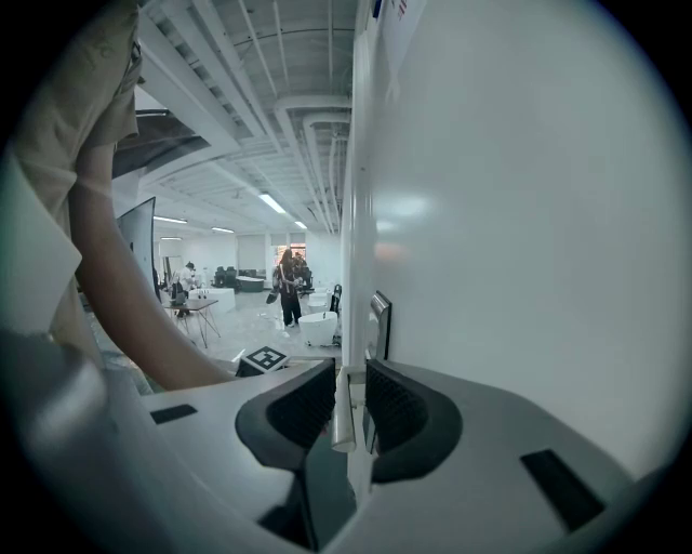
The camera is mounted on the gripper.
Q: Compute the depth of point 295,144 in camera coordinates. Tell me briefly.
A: About 1.2 m.
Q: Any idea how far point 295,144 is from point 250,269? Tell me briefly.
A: The distance is about 3.8 m.
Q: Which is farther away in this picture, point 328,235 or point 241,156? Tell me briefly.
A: Point 328,235 is deeper.
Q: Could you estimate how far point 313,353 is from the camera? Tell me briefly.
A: I'd estimate 2.5 m.
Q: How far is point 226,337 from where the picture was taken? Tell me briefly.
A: Roughly 2.6 m.
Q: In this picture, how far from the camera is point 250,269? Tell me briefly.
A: Around 4.1 m.
